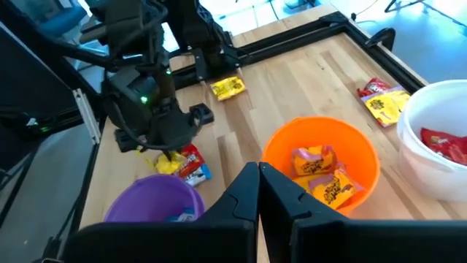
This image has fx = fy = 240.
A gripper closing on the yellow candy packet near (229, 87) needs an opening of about 8.0 centimetres.
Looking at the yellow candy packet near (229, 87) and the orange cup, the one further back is the yellow candy packet.
